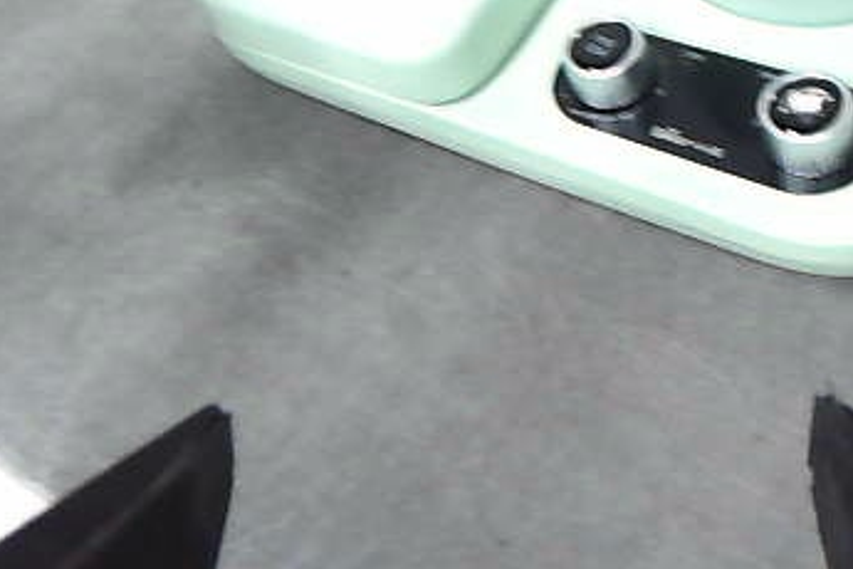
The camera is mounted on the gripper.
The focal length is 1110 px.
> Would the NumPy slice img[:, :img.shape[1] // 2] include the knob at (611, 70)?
no
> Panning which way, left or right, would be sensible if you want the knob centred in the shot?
right
